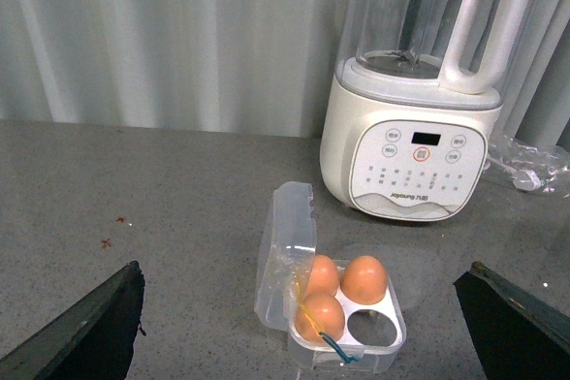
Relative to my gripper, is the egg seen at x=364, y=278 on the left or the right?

Relative to the end effector, the egg seen at x=364, y=278 falls on the right.

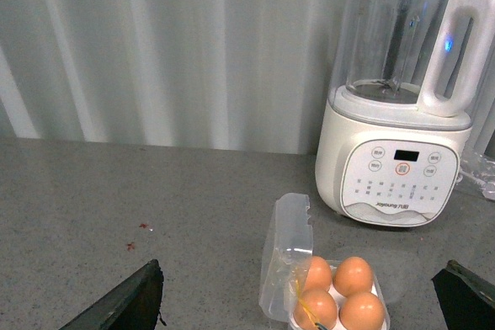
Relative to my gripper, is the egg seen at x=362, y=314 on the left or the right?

Relative to the end effector, the egg seen at x=362, y=314 falls on the right.

